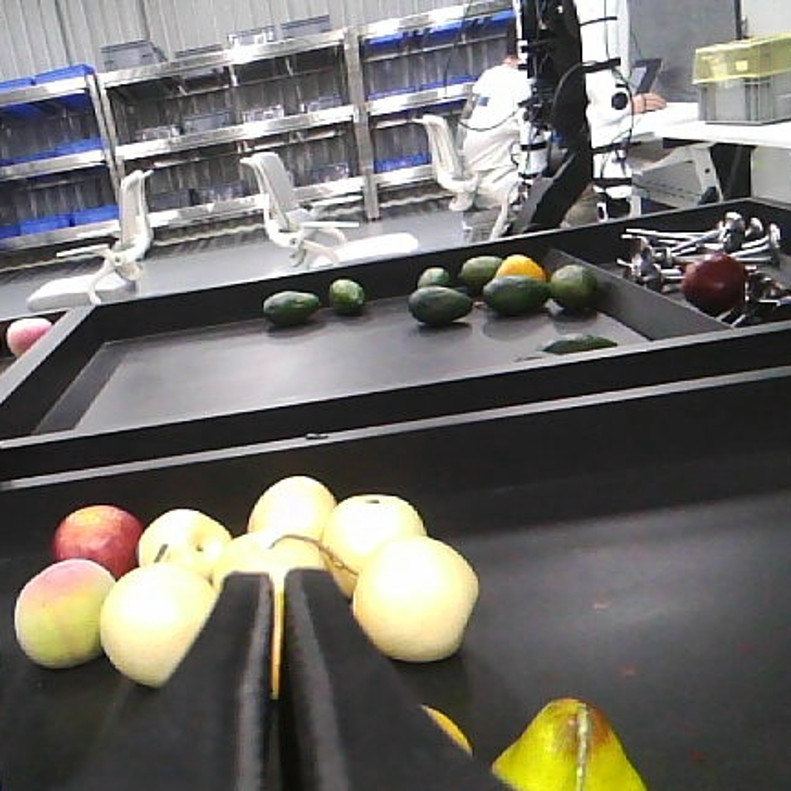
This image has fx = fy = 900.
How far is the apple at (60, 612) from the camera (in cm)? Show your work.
Real size ≈ 8.1 cm
Edges: (50, 668), (71, 558)
Size in the image = √((71 - 50)² + (668 - 558)²) = 112 px
Distance from the camera = focal length × real size / size in the image = 900 × 8.1 / 112 = 65.1 cm
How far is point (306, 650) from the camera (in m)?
0.095
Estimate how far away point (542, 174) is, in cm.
251.8
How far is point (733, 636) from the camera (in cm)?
57.0
